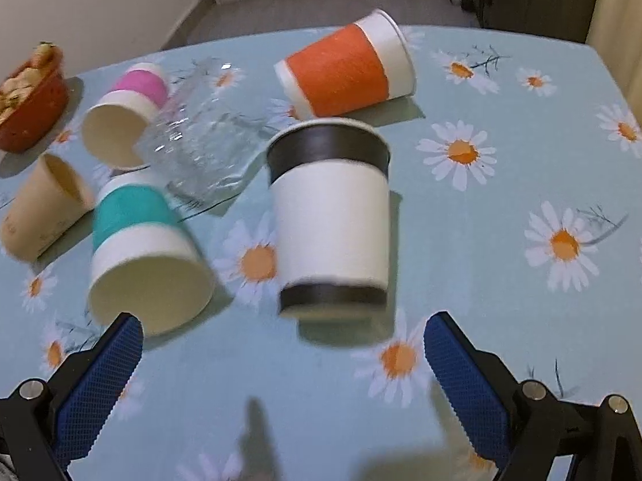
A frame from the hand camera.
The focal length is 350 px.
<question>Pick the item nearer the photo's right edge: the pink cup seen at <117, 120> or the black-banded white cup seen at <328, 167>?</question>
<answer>the black-banded white cup</answer>
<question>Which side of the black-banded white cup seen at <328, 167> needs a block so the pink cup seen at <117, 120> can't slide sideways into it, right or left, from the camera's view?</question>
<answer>left</answer>
